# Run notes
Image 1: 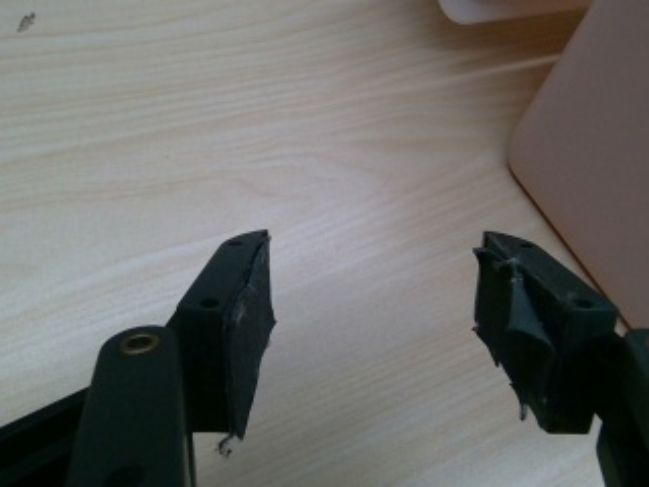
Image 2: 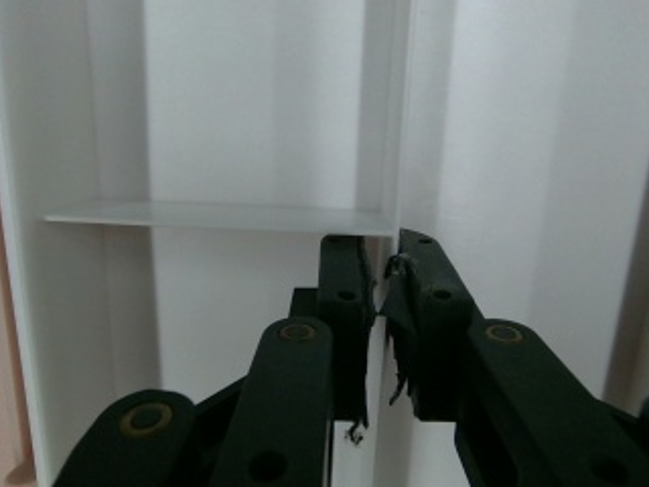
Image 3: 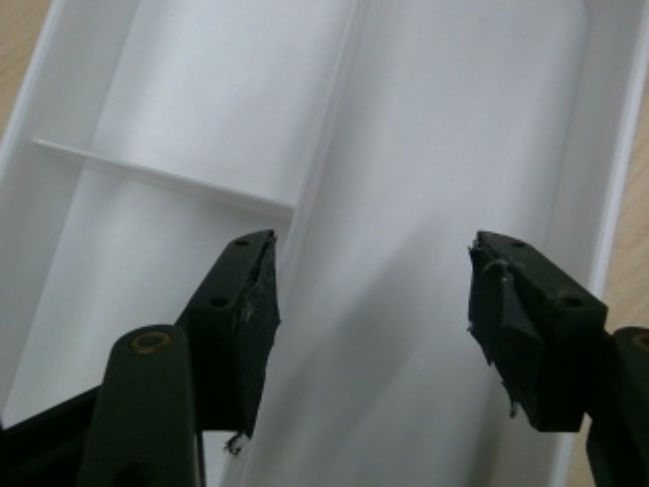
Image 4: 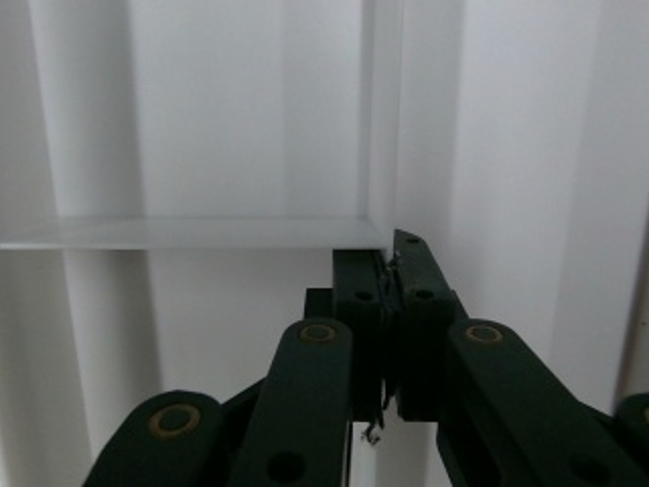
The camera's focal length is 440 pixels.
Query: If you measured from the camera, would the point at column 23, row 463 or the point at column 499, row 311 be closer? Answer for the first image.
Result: The point at column 23, row 463
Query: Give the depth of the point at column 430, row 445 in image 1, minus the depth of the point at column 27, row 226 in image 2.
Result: 41 mm
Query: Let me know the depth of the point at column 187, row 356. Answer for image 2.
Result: ~136 mm
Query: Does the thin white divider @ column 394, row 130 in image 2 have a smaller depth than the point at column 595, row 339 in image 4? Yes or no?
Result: Yes
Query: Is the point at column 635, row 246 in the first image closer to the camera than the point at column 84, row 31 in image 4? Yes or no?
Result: No
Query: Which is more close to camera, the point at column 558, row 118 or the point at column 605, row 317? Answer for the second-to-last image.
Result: The point at column 605, row 317
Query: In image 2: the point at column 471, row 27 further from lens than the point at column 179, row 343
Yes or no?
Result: No
